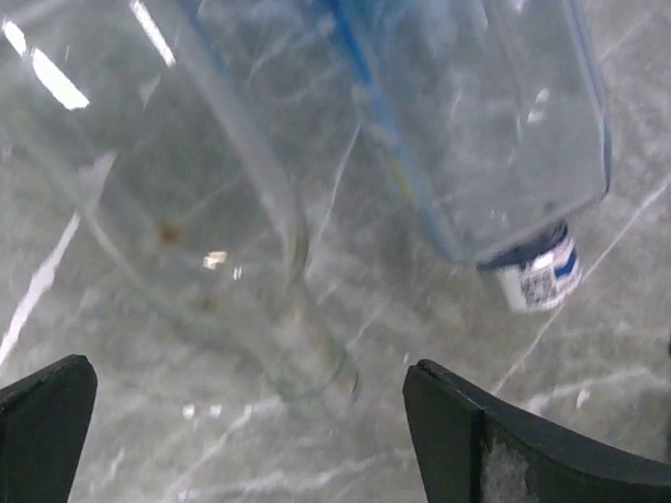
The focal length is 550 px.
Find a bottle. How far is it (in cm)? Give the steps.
Pixel: (96, 73)
Opposite edges: (93, 234), (244, 105)
Span in pixels = √((244 - 93)² + (234 - 105)²) = 199 px
Physical span ≈ 7.1 cm
Depth = focal length × physical span / span in pixels = 550 × 7.1 / 199 = 19.6 cm
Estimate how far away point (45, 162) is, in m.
0.18
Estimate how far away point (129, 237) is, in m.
0.19
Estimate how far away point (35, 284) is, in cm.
18.6
